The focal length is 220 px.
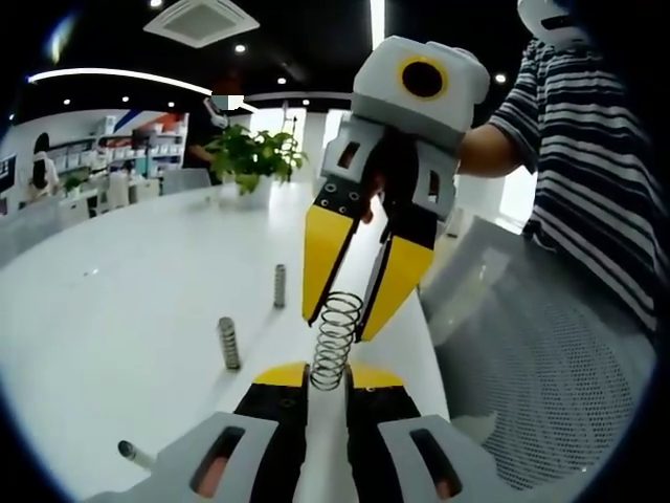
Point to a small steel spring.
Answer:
[333,340]

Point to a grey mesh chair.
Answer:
[544, 347]

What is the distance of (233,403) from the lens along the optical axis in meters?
0.14

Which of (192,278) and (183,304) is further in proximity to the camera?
(192,278)

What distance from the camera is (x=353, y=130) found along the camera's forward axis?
0.393ft

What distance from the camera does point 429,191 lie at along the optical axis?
0.11 metres

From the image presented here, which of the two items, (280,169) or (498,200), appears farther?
(498,200)

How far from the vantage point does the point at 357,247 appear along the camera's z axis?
1.711 feet

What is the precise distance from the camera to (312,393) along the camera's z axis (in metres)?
0.17

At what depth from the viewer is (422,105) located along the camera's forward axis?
99 millimetres

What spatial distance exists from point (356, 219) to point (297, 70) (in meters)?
4.63

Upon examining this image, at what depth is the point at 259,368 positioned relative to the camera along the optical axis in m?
0.18

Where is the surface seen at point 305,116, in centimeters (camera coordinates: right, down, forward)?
(-59.2, -330.7, 433.8)

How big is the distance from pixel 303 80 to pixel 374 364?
496.0cm

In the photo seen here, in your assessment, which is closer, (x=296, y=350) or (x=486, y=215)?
(x=296, y=350)

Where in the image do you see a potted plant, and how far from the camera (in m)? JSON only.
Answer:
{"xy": [252, 157], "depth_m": 0.699}

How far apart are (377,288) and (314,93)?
526.9 cm

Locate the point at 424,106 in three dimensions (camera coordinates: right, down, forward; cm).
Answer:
(5.6, -9.1, 10.0)

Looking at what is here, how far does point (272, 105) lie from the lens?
4.29m

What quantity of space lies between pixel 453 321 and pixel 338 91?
506.1 centimetres
